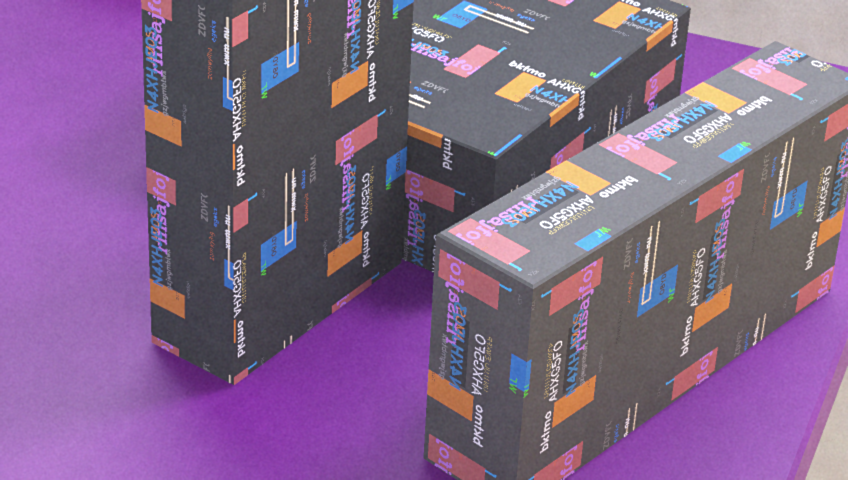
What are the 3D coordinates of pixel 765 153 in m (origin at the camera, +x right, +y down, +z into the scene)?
(0.113, -0.029, 0.751)

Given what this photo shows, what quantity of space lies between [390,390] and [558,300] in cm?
10.8

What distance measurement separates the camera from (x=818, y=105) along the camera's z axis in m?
0.77

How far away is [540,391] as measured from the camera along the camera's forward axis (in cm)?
70.5

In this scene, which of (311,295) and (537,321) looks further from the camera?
(311,295)

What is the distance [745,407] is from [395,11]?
0.18 metres

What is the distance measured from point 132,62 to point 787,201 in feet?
1.02

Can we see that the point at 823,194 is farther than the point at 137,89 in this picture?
No

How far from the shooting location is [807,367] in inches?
31.45

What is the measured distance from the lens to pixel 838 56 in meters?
1.02

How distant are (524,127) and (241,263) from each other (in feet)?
0.40

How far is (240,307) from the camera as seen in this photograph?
760mm

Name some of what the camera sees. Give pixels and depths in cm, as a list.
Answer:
- box [635, 269]: 71.8 cm

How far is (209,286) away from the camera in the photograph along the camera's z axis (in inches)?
29.89

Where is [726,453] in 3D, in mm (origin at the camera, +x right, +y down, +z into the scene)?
(101, 72, 758)

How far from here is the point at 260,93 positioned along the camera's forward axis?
2.369 feet

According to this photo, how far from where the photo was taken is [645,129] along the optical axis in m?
0.75

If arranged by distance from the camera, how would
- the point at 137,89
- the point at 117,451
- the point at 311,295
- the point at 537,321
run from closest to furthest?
1. the point at 537,321
2. the point at 117,451
3. the point at 311,295
4. the point at 137,89
